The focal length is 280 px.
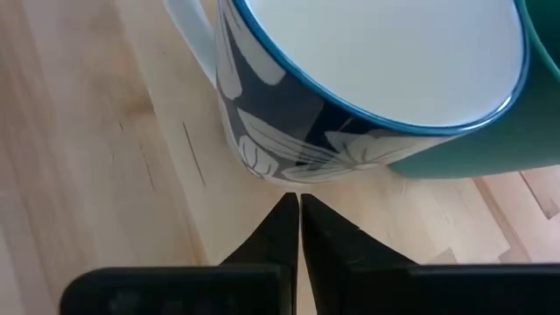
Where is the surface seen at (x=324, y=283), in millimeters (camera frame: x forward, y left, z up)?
(77, -12, -34)

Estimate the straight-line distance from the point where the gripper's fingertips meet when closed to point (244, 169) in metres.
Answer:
0.055

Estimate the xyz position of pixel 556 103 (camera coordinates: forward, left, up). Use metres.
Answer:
(0.085, -0.084, 0.016)

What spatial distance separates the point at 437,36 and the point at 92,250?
0.155m

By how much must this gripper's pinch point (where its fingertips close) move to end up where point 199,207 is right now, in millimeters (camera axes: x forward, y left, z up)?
(33, 50, -7)

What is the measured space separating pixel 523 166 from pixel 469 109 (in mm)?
76

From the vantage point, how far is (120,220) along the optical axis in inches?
5.19

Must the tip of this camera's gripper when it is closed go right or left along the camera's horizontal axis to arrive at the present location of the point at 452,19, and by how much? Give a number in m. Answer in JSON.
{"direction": "right", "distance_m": 0.039}

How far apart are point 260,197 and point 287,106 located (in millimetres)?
92

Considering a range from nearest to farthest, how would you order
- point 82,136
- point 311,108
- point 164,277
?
point 164,277 → point 311,108 → point 82,136

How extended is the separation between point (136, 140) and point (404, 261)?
13.4 cm

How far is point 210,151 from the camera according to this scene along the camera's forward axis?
0.152 meters

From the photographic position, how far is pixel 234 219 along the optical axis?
5.71 inches

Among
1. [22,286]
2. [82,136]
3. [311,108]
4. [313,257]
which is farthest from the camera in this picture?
[82,136]

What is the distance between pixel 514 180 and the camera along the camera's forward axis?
20.0cm

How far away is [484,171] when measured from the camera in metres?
0.133

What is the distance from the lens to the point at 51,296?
0.384 feet

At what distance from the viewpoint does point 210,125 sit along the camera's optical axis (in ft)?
0.514

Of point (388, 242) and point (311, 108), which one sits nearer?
point (311, 108)

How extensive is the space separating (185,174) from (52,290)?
0.072 meters

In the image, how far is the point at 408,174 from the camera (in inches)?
6.82

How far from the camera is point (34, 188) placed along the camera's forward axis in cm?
12.7

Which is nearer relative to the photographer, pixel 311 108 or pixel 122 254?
pixel 311 108

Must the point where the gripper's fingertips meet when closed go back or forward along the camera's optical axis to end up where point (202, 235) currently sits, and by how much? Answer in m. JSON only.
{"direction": "forward", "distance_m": 0.030}

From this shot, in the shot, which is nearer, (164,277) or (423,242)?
(164,277)

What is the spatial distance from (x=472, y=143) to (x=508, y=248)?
11.7cm

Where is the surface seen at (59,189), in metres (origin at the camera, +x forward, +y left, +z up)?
(0.130, 0.101, -0.015)
